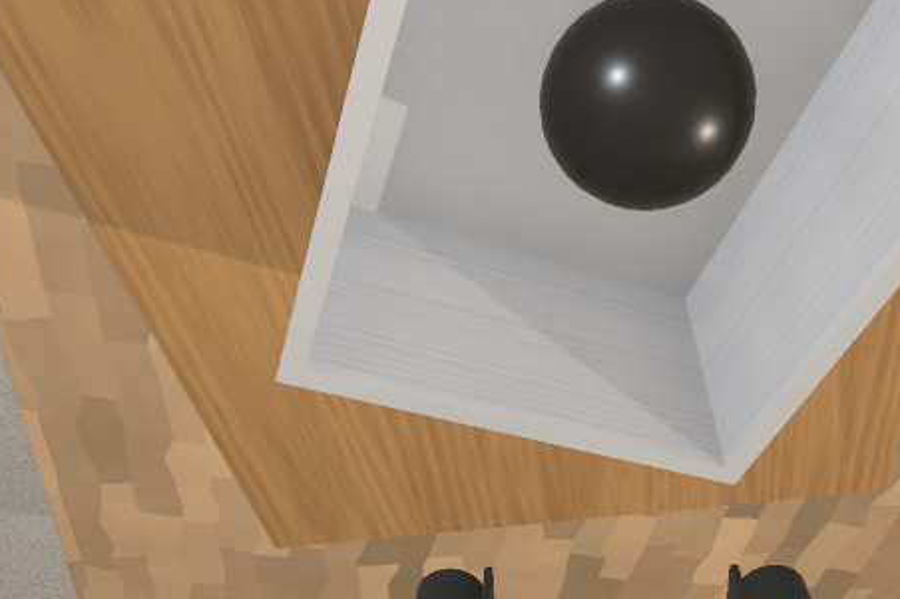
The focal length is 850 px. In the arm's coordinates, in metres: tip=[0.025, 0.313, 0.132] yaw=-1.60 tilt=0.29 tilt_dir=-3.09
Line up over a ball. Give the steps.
Ball: pixel (648, 100)
Going straight down, the gripper lands at: (569, 178)
Error right in the picture ≈ 0.019 m
Error up in the picture ≈ 0.033 m
Picture right, in the arm's axes = (cos(yaw), sin(yaw)) = (cos(-1.60), sin(-1.60)) = (-0.029, -1.000)
Picture up, in the arm's axes = (-sin(yaw), cos(yaw)) = (1.000, -0.029)
Move = error right × picture right + error up × picture up = 0.019 × (-0.029, -1.000) + 0.033 × (1.000, -0.029) = (0.032, -0.020) m
New position = tip + move = (0.025, 0.313) + (0.032, -0.020) = (0.057, 0.293) m
Length of the move = √(0.032² + (-0.020)²) = 0.038 m
Lined up to begin with (within 0.02 m)? 0.038 ≥ 0.02, so no
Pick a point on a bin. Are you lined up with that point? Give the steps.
Bin: pixel (723, 273)
Going straight down, the gripper lands at: (569, 178)
Error right in the picture ≈ 0.059 m
Error up in the picture ≈ -0.062 m
Picture right, in the arm's axes = (cos(yaw), sin(yaw)) = (cos(-1.60), sin(-1.60)) = (-0.029, -1.000)
Picture up, in the arm's axes = (-sin(yaw), cos(yaw)) = (1.000, -0.029)
Move = error right × picture right + error up × picture up = 0.059 × (-0.029, -1.000) + (-0.062) × (1.000, -0.029) = (-0.064, -0.057) m
New position = tip + move = (0.025, 0.313) + (-0.064, -0.057) = (-0.039, 0.256) m
Length of the move = √((-0.064)² + (-0.057)²) = 0.086 m
Lined up (within 0.02 m)? 0.086 ≥ 0.02, so no
